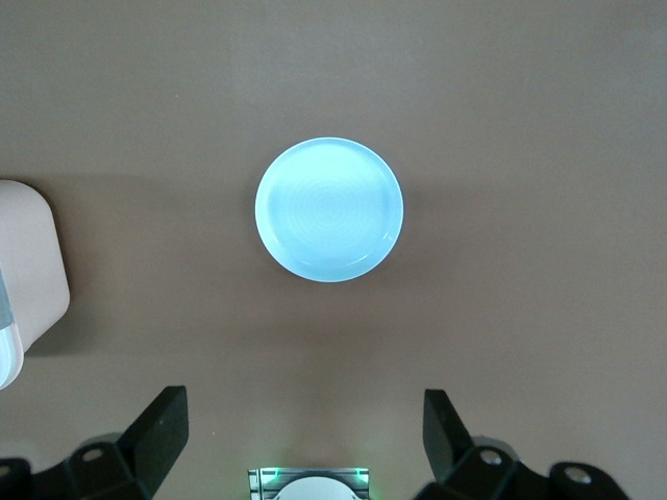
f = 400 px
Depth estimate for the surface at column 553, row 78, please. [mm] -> 474 mm, roughly.
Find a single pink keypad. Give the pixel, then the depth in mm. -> I don't see a single pink keypad.
